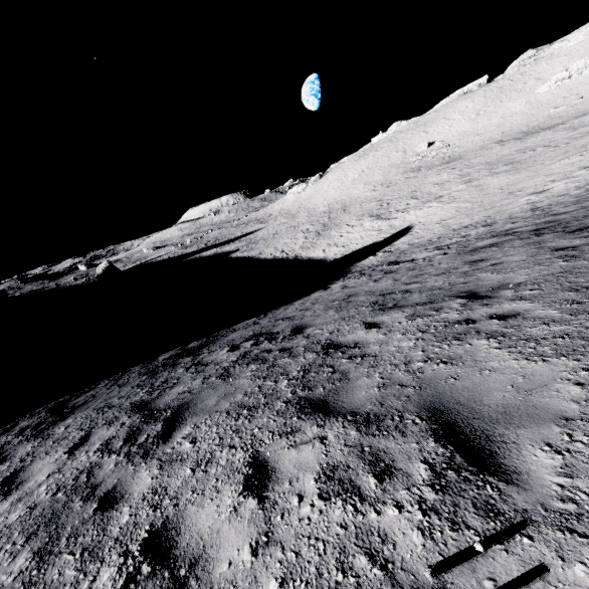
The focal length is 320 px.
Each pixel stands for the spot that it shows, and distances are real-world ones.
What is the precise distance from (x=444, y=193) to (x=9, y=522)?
132 feet

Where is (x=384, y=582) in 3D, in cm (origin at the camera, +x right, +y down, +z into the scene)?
(55, 177, 198)

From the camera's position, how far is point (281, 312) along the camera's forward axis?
14475 mm

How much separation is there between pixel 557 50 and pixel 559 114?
28.8 metres

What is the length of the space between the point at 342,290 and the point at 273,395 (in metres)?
10.4

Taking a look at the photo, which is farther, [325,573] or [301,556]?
[301,556]

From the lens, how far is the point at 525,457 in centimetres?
242

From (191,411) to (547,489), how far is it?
4587mm

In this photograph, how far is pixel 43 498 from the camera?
4149mm

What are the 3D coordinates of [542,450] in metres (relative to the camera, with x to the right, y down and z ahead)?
(1.83, 1.16, 2.43)

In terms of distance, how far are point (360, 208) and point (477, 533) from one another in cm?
4942

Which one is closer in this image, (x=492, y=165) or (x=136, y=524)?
(x=136, y=524)

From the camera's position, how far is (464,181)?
3636 centimetres

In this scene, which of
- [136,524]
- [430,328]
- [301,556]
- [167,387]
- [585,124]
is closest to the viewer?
[301,556]

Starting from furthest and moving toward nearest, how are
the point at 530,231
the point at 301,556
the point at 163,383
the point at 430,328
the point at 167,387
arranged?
the point at 530,231 → the point at 163,383 → the point at 167,387 → the point at 430,328 → the point at 301,556

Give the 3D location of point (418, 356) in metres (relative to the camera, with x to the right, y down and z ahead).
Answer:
(1.74, 0.88, 4.60)

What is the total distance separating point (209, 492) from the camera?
3.26m

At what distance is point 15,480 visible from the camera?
16.1 ft

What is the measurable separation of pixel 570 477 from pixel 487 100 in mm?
78414

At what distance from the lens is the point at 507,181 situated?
95.2 feet

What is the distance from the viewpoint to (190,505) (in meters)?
3.18

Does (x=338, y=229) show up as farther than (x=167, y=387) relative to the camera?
Yes

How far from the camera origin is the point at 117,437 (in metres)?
5.19
